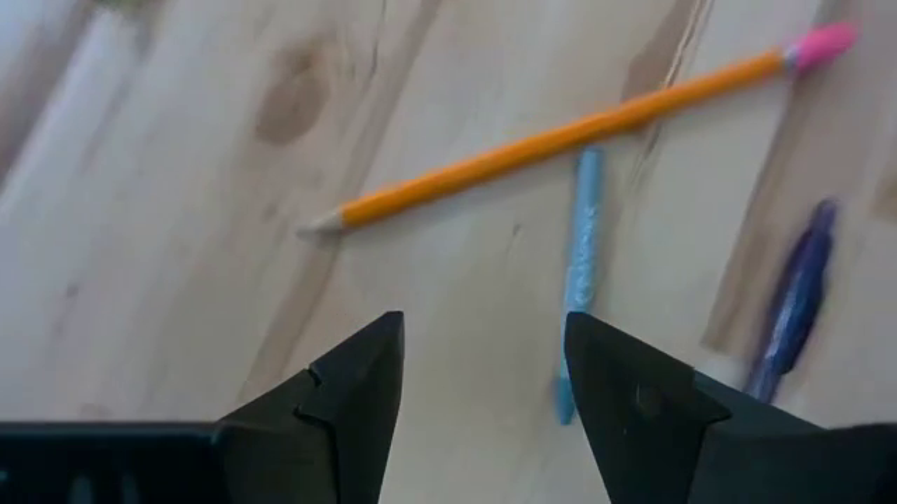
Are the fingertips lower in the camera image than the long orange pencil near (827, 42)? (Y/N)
Y
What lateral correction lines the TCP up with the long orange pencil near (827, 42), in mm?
119mm to the right
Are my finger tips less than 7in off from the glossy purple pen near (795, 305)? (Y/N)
Y
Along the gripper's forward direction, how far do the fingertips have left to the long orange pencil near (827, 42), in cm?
7.4cm
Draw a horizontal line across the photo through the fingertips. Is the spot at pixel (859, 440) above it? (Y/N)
N
